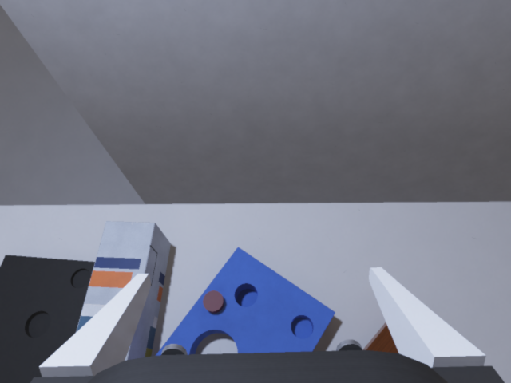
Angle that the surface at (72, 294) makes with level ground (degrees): 0°
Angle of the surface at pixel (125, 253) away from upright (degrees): 90°
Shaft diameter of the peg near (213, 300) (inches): 0.9 inches
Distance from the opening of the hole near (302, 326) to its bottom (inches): 0.6 inches
